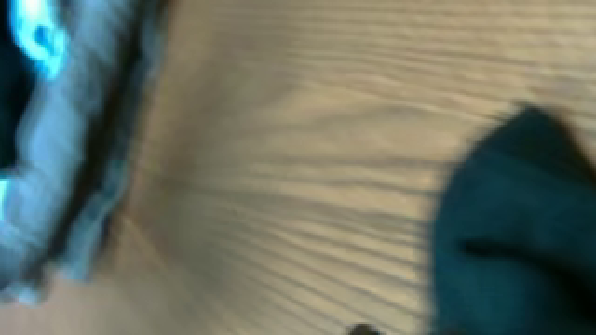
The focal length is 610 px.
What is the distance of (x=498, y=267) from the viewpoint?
0.155m

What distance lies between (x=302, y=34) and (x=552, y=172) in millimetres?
156

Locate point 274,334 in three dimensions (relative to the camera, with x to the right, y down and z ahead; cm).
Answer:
(-0.9, 7.4, 27.7)

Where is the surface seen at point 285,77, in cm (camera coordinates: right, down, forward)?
(-0.5, -4.3, 29.0)

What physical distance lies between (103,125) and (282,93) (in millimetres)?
206

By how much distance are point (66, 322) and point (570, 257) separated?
517 millimetres

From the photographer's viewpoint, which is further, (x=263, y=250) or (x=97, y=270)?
(x=97, y=270)

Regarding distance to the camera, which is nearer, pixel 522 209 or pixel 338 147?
pixel 522 209

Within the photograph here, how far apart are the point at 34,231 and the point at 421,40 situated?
343 mm

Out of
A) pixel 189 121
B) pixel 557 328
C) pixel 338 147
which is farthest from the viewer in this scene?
pixel 189 121

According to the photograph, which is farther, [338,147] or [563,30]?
[338,147]

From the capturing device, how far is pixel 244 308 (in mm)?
303

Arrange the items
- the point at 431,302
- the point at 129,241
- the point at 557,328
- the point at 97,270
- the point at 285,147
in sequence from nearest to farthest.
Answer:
1. the point at 557,328
2. the point at 431,302
3. the point at 285,147
4. the point at 129,241
5. the point at 97,270

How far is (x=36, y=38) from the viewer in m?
0.441

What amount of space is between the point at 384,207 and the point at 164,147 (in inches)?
8.89

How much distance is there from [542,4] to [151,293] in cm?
31.5

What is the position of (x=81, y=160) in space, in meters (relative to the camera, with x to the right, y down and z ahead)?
(-0.147, -0.005, 0.450)

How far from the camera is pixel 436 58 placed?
0.203 meters

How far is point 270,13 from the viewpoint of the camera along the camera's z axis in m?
0.308

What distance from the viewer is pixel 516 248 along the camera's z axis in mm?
159

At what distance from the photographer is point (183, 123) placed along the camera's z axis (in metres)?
0.389

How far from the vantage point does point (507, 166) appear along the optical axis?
0.163 metres

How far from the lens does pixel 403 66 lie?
0.714 ft
